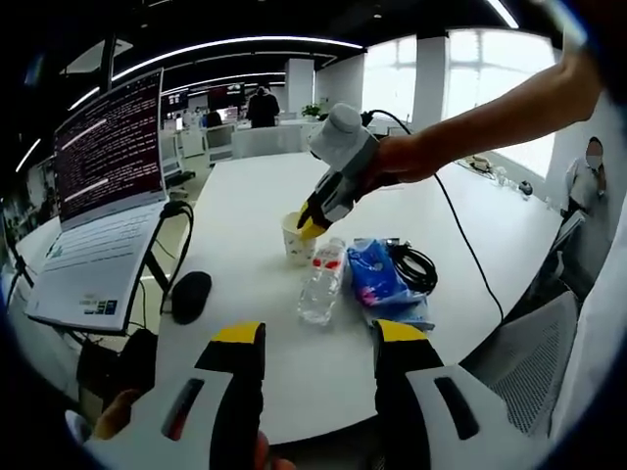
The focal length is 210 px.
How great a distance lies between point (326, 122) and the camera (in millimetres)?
206

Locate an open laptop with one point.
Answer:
[108, 206]

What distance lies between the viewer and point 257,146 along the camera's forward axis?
1088 mm

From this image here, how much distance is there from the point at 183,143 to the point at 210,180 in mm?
4731

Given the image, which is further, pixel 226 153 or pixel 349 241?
pixel 226 153

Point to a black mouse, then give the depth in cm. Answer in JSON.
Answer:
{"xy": [191, 294], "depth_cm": 27.5}

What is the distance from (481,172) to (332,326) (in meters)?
1.689

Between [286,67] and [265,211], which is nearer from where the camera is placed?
[265,211]

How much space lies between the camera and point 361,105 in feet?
13.308

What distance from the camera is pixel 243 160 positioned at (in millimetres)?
1012

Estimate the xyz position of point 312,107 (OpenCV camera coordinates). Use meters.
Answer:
(-0.141, -2.269, 3.246)

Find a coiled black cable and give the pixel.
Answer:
[412, 267]

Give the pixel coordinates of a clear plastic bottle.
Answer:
(322, 282)

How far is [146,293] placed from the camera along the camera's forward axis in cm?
109.8

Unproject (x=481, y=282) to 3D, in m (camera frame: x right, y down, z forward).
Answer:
(0.344, 0.106, 0.332)

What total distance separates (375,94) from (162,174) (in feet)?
14.967

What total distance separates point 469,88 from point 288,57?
15.983 feet

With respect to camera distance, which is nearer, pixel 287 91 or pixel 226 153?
pixel 226 153

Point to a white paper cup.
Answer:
(297, 238)

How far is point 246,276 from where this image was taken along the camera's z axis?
0.347 meters

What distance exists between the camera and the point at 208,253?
0.392 metres

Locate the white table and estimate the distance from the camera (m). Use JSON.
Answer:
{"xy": [245, 196], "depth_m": 0.621}

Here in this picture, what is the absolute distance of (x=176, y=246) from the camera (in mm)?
1556
